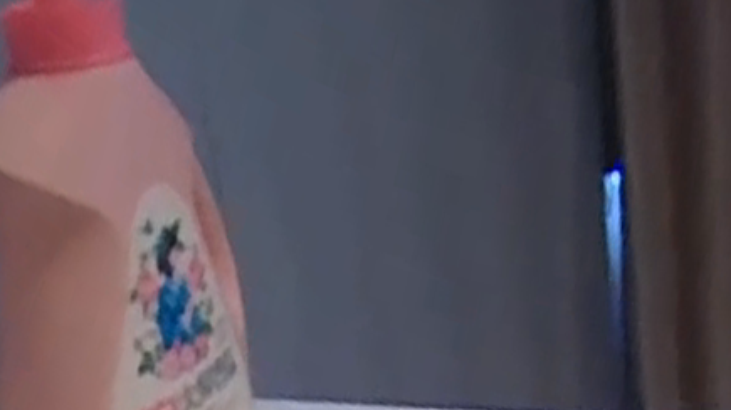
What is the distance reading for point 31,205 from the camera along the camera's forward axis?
45.8cm

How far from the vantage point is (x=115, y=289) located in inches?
18.76

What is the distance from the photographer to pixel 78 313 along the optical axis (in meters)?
0.47

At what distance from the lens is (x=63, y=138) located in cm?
46.0

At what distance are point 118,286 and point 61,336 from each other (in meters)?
0.03

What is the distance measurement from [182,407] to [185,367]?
0.02 metres

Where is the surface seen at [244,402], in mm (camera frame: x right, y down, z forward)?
(-53, 86, 551)

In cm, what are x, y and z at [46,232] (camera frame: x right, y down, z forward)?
(-11.6, 1.0, 46.1)

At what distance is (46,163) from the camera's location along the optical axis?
457mm

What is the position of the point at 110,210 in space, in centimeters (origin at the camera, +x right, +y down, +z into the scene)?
(-9.5, 0.2, 47.3)

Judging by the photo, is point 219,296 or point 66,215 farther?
point 219,296

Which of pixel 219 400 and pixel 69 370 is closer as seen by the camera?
pixel 69 370

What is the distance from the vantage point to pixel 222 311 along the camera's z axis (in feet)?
1.79

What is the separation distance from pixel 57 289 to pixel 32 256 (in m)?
0.01

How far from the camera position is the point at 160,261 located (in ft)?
1.62

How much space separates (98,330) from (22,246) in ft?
0.14

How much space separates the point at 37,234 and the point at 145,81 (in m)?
0.08

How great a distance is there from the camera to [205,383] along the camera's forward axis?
20.52 inches

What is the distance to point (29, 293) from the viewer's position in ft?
1.51

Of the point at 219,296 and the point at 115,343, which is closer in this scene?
the point at 115,343

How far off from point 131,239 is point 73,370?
0.177ft
